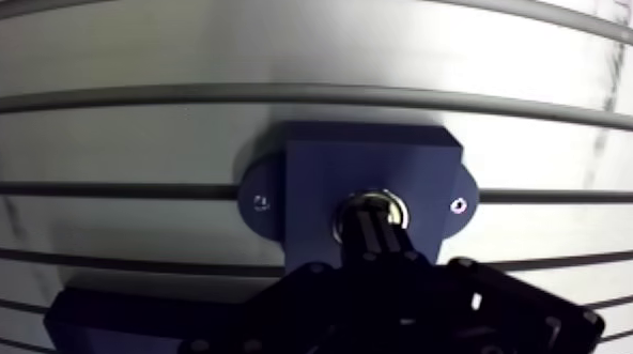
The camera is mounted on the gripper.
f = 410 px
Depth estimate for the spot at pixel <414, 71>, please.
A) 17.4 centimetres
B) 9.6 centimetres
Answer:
A
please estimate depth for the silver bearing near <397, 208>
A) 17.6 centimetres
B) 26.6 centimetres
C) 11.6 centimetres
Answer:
A
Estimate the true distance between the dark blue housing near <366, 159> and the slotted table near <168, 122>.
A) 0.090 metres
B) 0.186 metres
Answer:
A
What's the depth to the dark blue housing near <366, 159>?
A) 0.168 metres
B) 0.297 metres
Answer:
A
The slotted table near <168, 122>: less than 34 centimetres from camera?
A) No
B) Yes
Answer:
B
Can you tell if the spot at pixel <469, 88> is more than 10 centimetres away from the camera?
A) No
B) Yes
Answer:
B
